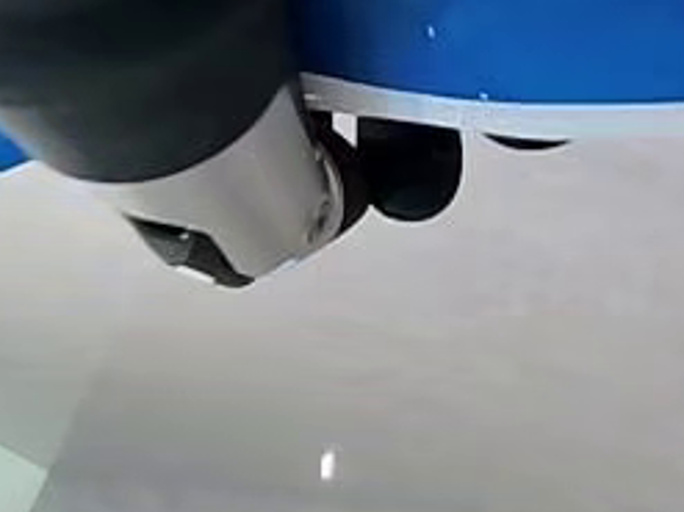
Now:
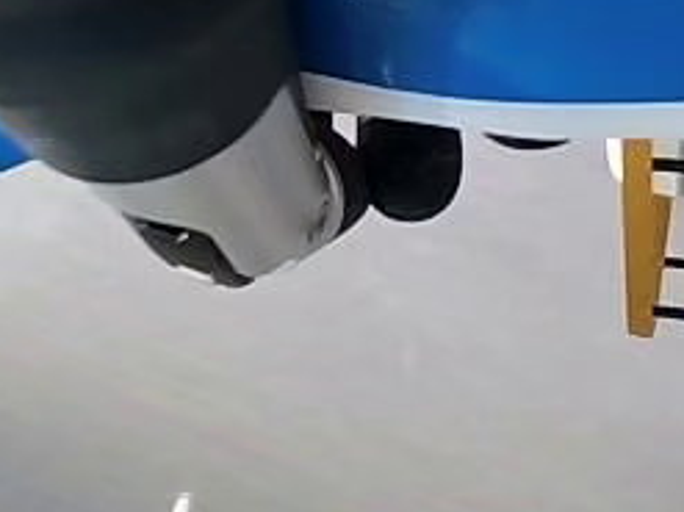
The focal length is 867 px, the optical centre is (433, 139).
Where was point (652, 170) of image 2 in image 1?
out of view
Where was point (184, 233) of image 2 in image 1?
on the gripper
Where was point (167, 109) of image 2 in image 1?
on the gripper
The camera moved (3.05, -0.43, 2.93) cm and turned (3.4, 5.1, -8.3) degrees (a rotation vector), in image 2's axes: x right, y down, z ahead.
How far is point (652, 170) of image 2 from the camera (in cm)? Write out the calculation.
Same point in image 1: out of view, so can't triangulate
Depth by eye ≈ 44.5 cm
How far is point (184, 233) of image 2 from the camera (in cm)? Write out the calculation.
Same point in image 1: it moves with the camera, so can't triangulate
Depth by eye ≈ 11.0 cm
